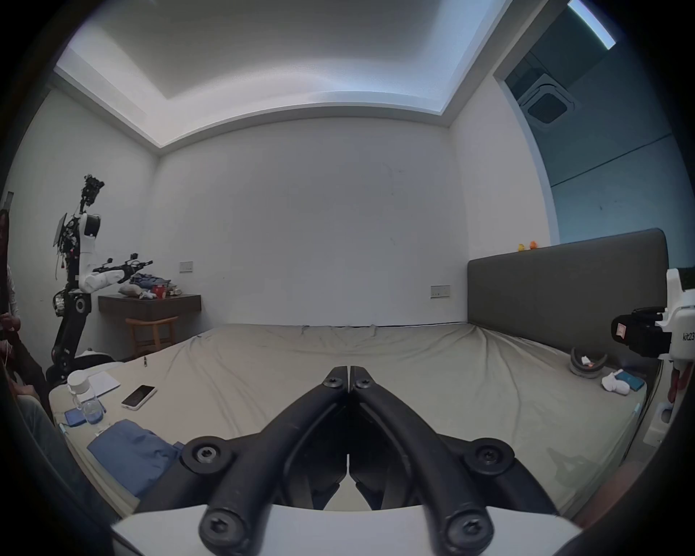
Along the viewing direction, how far away is pixel 400,112?
142 centimeters
Please report the distance between the lens and pixel 461,147.
140 centimeters
Is pixel 384,212 more remote from the camera than pixel 249,336? (Y/N)
Y
Give me the depth of pixel 258,271.
150 centimeters
How far from the camera would you say pixel 396,238 is?
151 centimeters
So how far away from us is pixel 299,175 in this picture?
151 centimeters
Let me check the distance from pixel 249,336 to pixel 258,271.
54 centimeters
